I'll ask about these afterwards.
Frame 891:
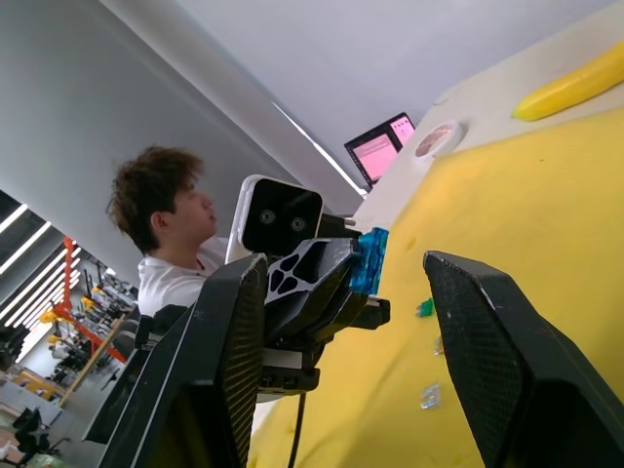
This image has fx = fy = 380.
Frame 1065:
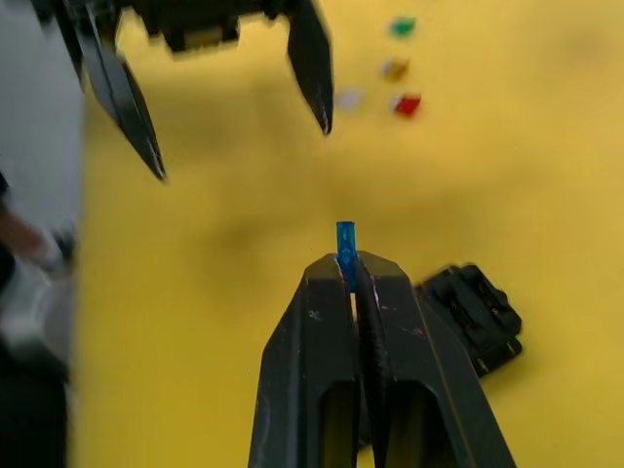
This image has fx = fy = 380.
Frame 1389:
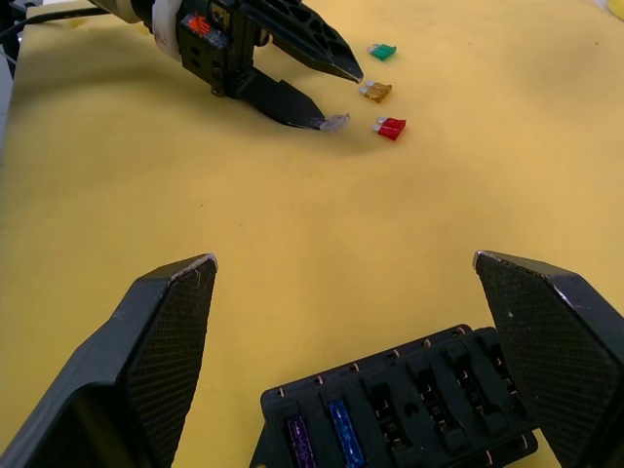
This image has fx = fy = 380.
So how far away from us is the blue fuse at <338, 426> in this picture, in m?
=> 0.135
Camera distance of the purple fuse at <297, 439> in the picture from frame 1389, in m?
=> 0.132
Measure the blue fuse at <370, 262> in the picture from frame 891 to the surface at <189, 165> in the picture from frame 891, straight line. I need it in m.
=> 0.852
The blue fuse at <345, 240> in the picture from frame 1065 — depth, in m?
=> 0.101
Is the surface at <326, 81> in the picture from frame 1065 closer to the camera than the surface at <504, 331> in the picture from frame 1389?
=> nope
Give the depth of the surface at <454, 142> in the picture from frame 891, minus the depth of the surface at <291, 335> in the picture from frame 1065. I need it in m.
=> 0.604
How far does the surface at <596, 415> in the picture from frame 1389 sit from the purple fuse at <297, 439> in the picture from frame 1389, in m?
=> 0.096
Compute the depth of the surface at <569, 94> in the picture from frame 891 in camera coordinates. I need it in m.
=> 0.471
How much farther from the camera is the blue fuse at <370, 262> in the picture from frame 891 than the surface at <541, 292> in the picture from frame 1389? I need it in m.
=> 0.040
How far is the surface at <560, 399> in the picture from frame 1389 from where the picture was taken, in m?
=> 0.071
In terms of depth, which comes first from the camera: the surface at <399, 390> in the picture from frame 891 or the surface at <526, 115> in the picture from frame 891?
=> surface at <399, 390> in the picture from frame 891
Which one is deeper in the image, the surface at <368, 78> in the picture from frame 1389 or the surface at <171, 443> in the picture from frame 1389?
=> surface at <368, 78> in the picture from frame 1389
